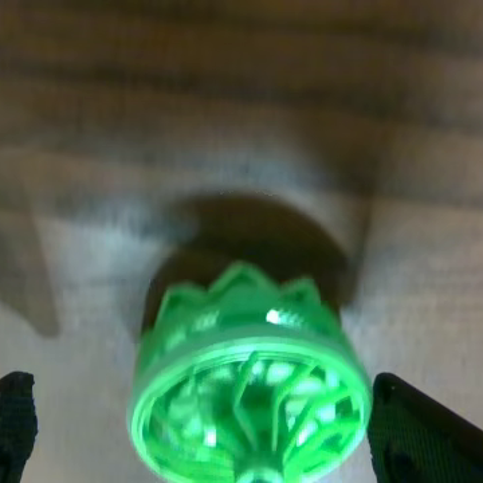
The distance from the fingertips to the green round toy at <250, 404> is 16 millimeters.
